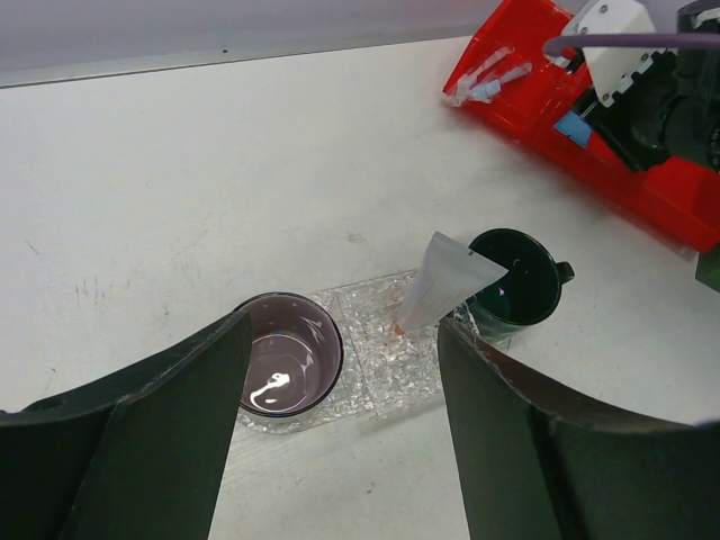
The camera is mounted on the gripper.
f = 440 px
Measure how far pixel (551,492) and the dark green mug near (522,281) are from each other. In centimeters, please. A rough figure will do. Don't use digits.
thirty-eight centimetres
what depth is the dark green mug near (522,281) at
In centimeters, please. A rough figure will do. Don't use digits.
forty-two centimetres
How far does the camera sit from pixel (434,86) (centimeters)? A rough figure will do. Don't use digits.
fifty-seven centimetres
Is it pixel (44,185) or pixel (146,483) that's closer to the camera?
pixel (146,483)
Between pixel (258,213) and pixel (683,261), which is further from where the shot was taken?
pixel (683,261)
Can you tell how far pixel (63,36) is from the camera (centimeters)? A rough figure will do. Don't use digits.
forty-seven centimetres
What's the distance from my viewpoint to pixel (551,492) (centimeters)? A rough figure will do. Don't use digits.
six centimetres
